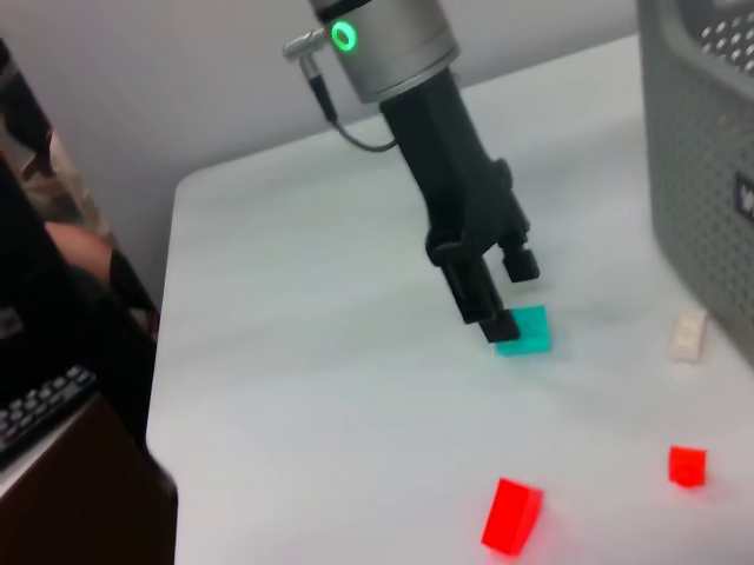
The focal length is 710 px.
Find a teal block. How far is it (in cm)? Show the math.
Pixel: (527, 331)
Edge pixels: (518, 307), (522, 355)
Apparent span = √((522 - 518)² + (355 - 307)²) = 48 px
Real span ≈ 3.1 cm
Depth = focal length · real span / apparent span = 710 · 3.1 / 48 = 45.9 cm
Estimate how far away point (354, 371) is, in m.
0.45
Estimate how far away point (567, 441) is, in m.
0.37
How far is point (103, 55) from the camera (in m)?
0.69
